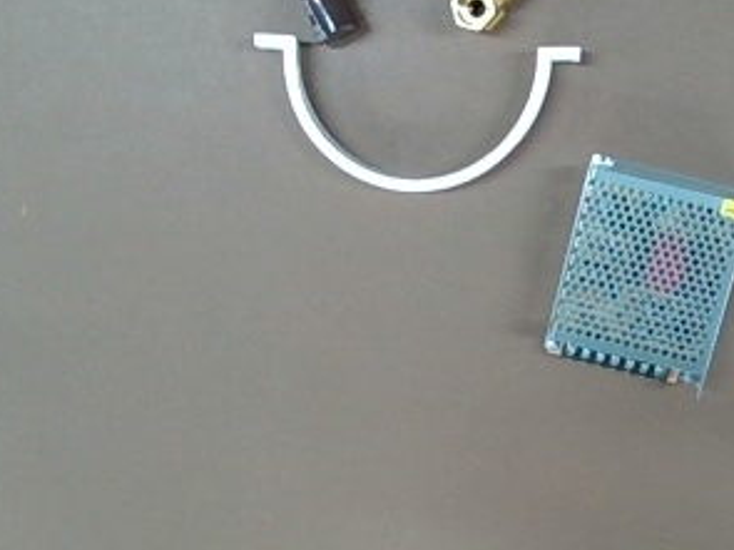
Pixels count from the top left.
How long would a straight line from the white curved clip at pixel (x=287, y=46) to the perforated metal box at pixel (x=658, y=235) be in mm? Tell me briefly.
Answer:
I'd say 252 millimeters.
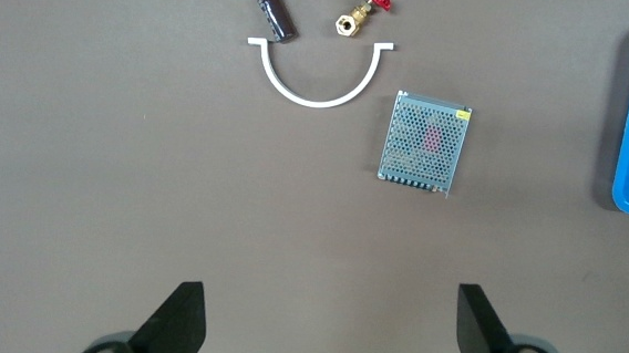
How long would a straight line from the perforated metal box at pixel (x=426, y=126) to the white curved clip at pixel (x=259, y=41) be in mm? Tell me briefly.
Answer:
I'd say 255 millimeters.
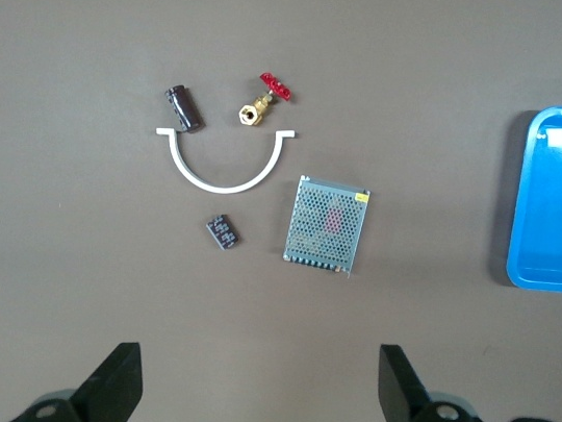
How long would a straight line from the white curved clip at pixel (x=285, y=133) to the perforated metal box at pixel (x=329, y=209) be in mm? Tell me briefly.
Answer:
I'd say 125 millimeters.
